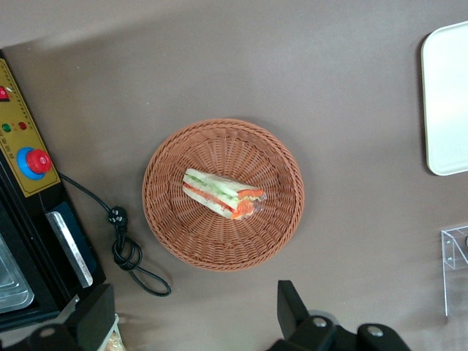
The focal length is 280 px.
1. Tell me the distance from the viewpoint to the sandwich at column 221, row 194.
approx. 46.9 cm
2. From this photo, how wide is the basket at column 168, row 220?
approx. 29.0 cm
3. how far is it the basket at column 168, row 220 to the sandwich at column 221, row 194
approx. 13.6 cm
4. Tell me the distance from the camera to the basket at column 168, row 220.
approx. 53.9 cm
